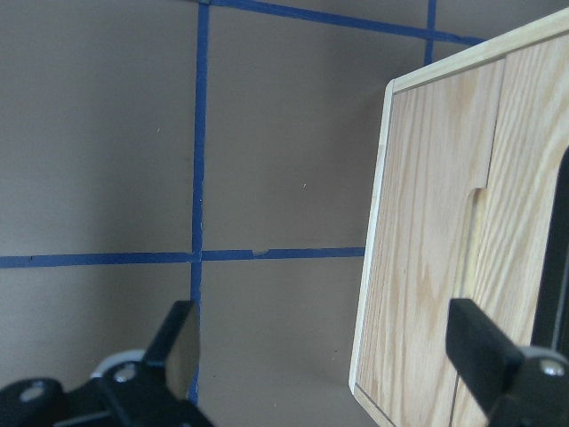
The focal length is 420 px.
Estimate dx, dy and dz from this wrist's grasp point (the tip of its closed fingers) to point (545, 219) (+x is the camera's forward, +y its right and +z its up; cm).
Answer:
(8.1, 13.5, 3.4)

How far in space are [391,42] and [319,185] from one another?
167mm

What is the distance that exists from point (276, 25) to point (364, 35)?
9.2 cm

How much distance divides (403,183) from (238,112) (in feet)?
0.551

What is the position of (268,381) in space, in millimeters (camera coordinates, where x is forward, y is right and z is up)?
(430, -24, -175)

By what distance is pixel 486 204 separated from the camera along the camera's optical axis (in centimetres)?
28.3

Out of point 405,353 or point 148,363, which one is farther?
point 405,353

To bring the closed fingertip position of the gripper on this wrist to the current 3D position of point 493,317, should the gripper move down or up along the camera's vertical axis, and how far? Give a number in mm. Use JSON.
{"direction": "down", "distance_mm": 30}

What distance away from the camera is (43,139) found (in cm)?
34.8

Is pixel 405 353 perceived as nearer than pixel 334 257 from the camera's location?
Yes

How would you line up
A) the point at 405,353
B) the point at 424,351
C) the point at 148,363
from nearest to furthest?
the point at 148,363, the point at 424,351, the point at 405,353

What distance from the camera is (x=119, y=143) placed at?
365 millimetres

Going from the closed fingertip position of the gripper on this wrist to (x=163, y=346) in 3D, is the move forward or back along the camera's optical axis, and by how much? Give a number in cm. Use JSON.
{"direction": "back", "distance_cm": 4.5}

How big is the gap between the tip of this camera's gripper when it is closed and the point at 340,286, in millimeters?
289

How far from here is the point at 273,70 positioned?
39.8cm

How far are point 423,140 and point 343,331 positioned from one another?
219 mm

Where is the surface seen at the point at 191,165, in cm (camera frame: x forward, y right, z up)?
(38.5, -9.3, 4.3)

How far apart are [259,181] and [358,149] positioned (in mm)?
110

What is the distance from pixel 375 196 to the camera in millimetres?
435

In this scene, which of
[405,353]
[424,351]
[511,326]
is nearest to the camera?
[511,326]

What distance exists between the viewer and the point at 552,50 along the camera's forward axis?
24.5 centimetres

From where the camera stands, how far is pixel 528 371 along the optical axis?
0.101 m

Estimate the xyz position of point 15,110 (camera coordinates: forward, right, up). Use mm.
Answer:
(340, -226, 83)

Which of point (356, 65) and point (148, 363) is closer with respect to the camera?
point (148, 363)

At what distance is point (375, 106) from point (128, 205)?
10.34 inches

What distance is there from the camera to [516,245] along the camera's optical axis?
259mm

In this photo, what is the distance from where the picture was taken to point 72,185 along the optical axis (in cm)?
35.8
